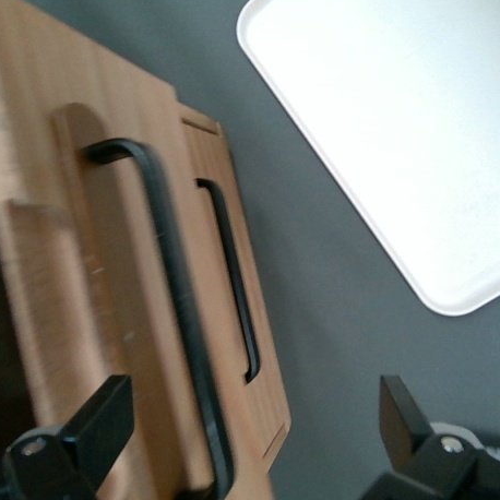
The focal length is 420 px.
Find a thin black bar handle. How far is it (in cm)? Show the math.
Position in the image: (209, 183)
Edge pixels: (207, 179), (256, 375)
Span in the image = sqrt((256 - 207)^2 + (375 - 179)^2) = 202 px
True span: about 16.8 cm
Distance = focal length * true span / span in the image = 420 * 16.8 / 202 = 34.9 cm
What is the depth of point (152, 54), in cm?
48.4
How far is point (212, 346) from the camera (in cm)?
26.7
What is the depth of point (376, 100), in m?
0.41
